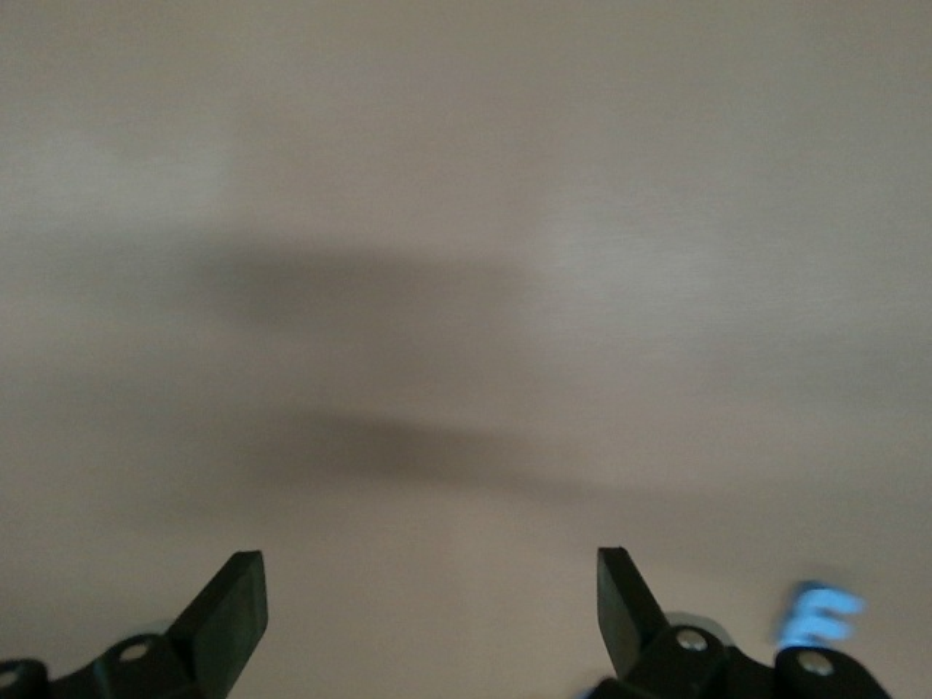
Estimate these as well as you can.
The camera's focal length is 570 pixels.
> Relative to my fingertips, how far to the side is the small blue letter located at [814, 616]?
17.7 cm to the right
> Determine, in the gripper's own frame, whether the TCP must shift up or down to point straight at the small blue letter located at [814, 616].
Down
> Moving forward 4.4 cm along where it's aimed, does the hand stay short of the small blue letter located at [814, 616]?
Yes
